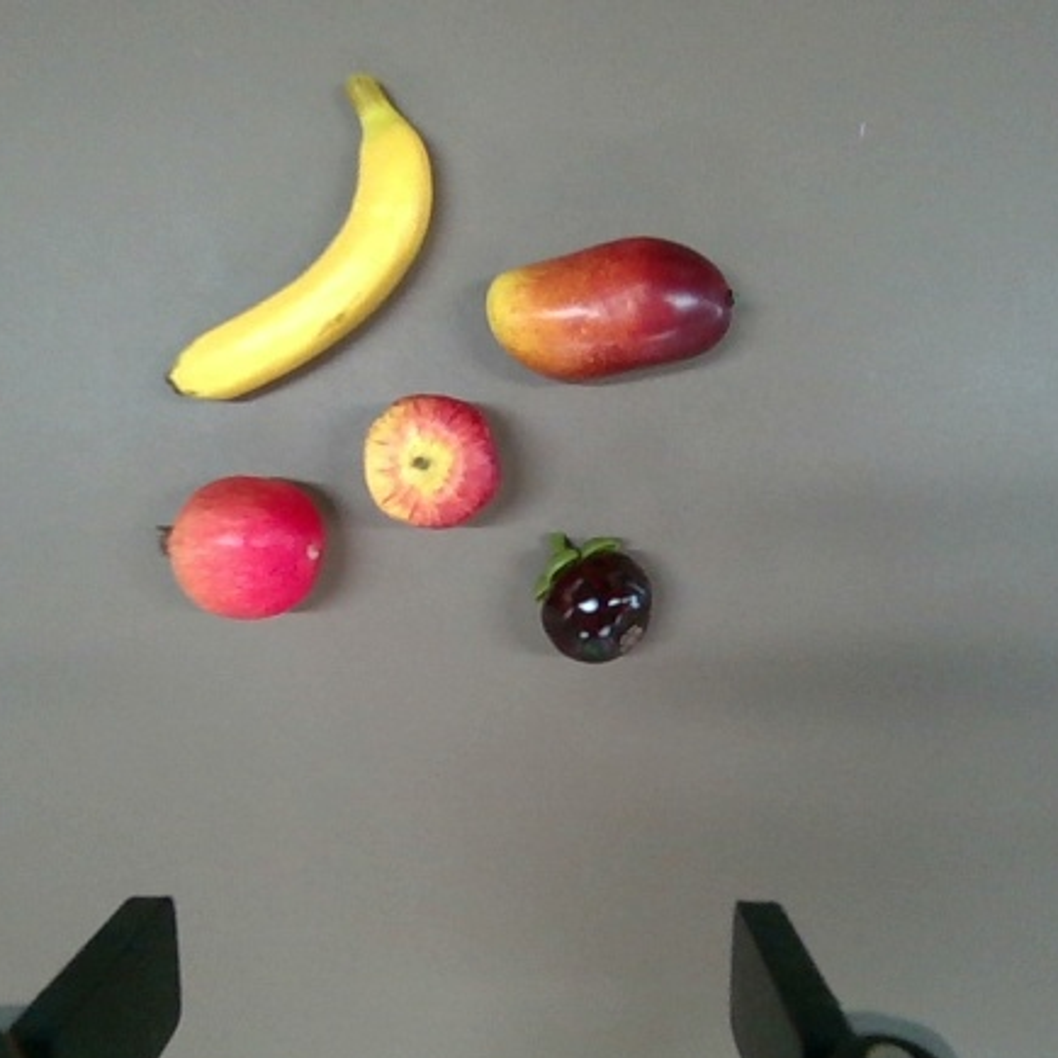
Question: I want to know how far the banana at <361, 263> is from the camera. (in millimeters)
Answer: approx. 473 mm

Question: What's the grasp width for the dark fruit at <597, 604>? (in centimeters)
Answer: approx. 5.7 cm

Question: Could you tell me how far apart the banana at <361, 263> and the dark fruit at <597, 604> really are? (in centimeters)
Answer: approx. 20.9 cm

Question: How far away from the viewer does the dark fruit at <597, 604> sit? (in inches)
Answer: approx. 19.1 in

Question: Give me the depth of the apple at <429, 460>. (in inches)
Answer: approx. 18.2 in

